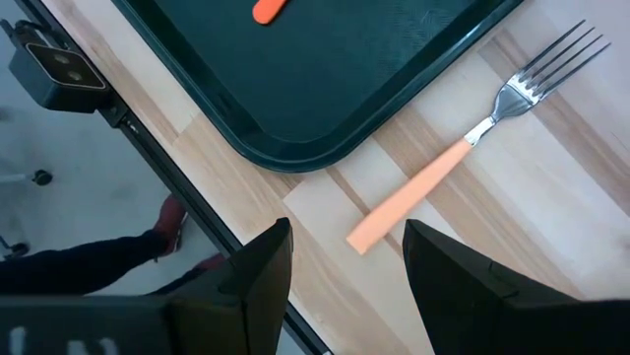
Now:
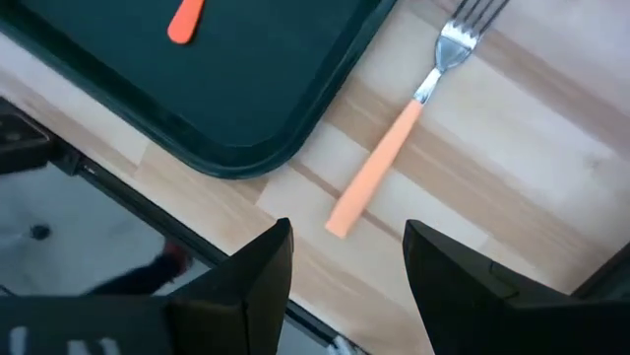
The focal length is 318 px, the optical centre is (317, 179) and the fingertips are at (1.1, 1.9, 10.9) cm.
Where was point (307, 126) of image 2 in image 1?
[357, 138]
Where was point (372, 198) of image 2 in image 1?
[398, 223]
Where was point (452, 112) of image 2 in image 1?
[497, 160]
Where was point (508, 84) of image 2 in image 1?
[559, 148]
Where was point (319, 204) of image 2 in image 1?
[346, 216]
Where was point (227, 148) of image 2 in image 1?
[271, 138]
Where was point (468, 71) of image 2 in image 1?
[522, 125]
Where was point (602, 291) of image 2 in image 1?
out of view
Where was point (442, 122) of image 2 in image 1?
[485, 168]
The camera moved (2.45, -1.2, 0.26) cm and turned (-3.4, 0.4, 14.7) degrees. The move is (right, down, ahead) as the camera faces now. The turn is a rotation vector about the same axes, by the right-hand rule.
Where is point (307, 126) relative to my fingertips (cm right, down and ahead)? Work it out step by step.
Match in image 1: (357, 138)
Lens distortion: small
Corrected for the turn = (357, 138) rotated by (3.4, -0.4, -14.7) degrees = (341, 110)
Disparity in x = 341 - 307 = 34 px
Pixels from centre = 341 - 317 = 24 px
Depth = (focal length · move right - pixels from centre · move ahead) / disparity = (318 · 2.45 - 24 · 0.26) / 34 = (779.1 - 6.24) / 34 = 772.86 / 34 = 22.7 cm
Right of the camera = (x - centre x) · depth / focal length = (307 - 317) · 22.7 / 318 = -0.7 cm
Down from the camera = (y - centre y) · depth / focal length = (126 - 179) · 22.7 / 318 = -3.8 cm
From the fingertips = (right, down, depth) - fingertips = (-0.7, -3.8, 22.7) - (1.1, 1.9, 10.9) = (-1.8, -5.7, 11.8) cm
Between the fingers? no
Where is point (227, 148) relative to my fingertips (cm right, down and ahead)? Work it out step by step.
Match in image 1: (271, 138)
Lens distortion: small
Corrected for the turn = (271, 138) rotated by (3.4, -0.4, -14.7) degrees = (257, 132)
Disparity in x = 257 - 227 = 30 px
Pixels from centre = 257 - 317 = -60 px
Depth = (focal length · move right - pixels from centre · move ahead) / disparity = (318 · 2.45 - (-60) · 0.26) / 30 = (779.1 - (-15.6)) / 30 = 794.7 / 30 = 26.5 cm
Right of the camera = (x - centre x) · depth / focal length = (227 - 317) · 26.5 / 318 = -7.5 cm
Down from the camera = (y - centre y) · depth / focal length = (148 - 179) · 26.5 / 318 = -2.6 cm
From the fingertips = (right, down, depth) - fingertips = (-7.5, -2.6, 26.5) - (1.1, 1.9, 10.9) = (-8.6, -4.5, 15.6) cm
Between the fingers? no
